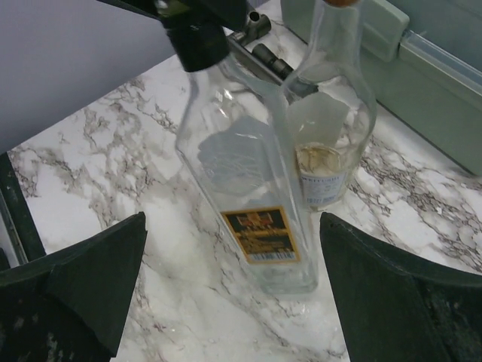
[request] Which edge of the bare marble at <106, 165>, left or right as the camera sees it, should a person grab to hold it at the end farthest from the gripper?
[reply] left
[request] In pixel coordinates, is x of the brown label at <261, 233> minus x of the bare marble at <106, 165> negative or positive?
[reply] positive
